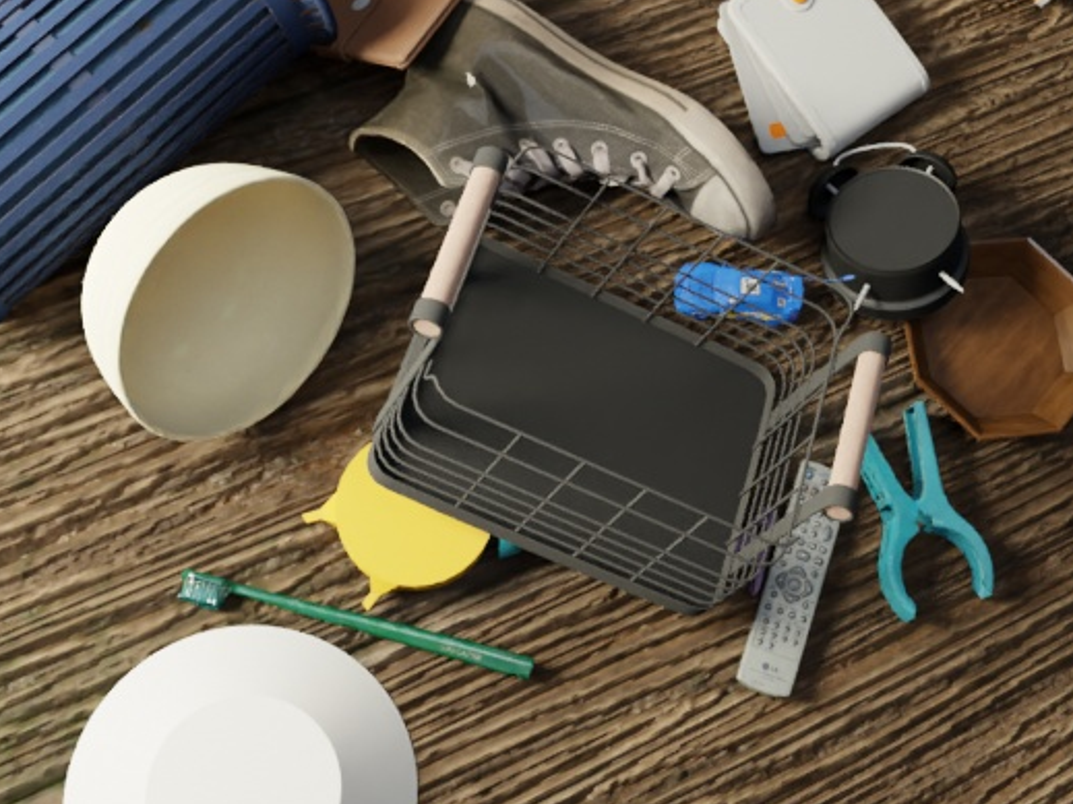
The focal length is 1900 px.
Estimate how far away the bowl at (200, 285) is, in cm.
99.0
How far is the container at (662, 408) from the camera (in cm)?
99.5
